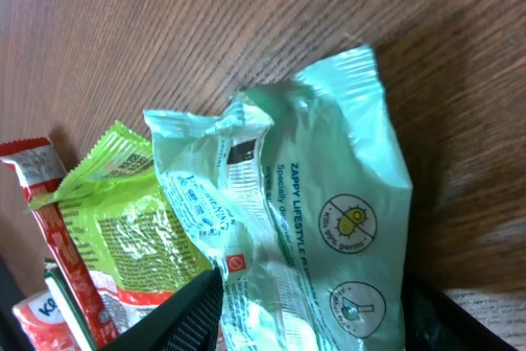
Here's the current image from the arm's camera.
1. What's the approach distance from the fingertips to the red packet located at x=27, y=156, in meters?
roughly 0.120 meters
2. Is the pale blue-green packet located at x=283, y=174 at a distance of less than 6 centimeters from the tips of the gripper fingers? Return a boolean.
true
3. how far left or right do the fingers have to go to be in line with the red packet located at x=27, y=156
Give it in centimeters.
left by 17.9 centimeters
